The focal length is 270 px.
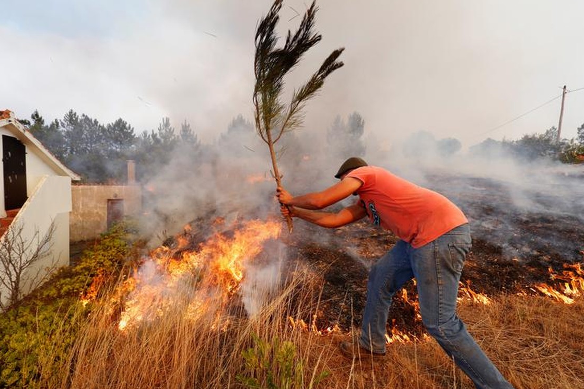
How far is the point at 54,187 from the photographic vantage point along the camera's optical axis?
321 inches

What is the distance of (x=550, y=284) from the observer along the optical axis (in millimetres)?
4169

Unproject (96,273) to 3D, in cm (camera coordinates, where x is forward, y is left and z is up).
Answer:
(811, 598, -240)

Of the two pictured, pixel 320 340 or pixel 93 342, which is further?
pixel 320 340

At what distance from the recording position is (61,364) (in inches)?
74.0

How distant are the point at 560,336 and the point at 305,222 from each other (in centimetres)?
519

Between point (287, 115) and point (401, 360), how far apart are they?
261 centimetres

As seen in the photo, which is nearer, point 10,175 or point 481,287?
point 481,287

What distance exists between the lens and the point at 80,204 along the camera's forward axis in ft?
40.0

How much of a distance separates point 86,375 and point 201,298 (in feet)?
3.37

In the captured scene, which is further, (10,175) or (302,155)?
(302,155)

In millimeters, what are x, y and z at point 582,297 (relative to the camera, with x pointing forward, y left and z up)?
(3766, -3918, -1390)

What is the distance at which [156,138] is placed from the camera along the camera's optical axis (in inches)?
888

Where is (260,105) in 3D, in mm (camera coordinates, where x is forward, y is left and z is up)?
(2845, 330, 943)

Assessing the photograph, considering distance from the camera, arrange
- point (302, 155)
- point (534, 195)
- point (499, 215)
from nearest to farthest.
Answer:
point (499, 215)
point (534, 195)
point (302, 155)

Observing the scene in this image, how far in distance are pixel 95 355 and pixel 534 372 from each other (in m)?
3.49

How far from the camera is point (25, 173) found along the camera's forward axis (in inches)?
306

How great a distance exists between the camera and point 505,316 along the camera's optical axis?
324cm

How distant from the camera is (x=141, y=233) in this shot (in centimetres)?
1077

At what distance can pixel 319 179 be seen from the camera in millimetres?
12879

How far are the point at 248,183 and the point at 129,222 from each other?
5.54 meters

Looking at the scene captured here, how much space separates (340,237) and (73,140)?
30.2 m

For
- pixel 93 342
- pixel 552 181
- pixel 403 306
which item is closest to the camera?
pixel 93 342
